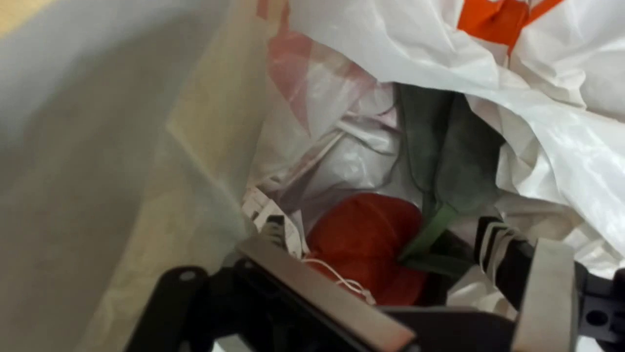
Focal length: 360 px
camera-to-spot at pixel (421, 315) distance = 9.0 cm
the spot at pixel (324, 330) camera distance = 8.1 cm
depth reading for the spot at pixel (338, 294) = 9.0 cm
lens-to-spot at pixel (600, 38) distance = 16.2 cm
the spot at pixel (308, 310) depth = 8.5 cm
the spot at pixel (447, 323) distance from viewpoint = 8.8 cm
the spot at pixel (578, 21) z distance from camera = 16.3 cm
